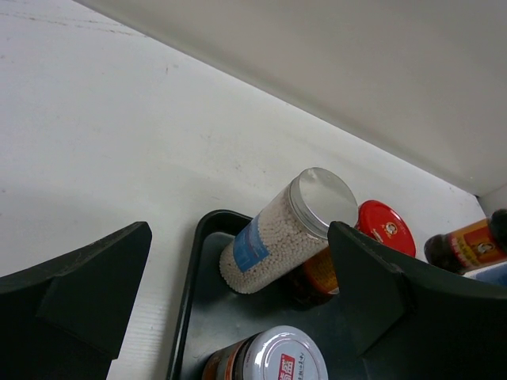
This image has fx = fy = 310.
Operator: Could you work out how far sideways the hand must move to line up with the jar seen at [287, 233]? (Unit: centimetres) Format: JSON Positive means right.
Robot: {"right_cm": 3.6}
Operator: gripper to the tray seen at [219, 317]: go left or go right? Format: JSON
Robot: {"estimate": "left"}
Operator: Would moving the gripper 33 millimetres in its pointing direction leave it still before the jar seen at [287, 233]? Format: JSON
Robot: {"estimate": true}
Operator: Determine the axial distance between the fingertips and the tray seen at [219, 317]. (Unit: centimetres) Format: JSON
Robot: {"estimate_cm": 1.6}
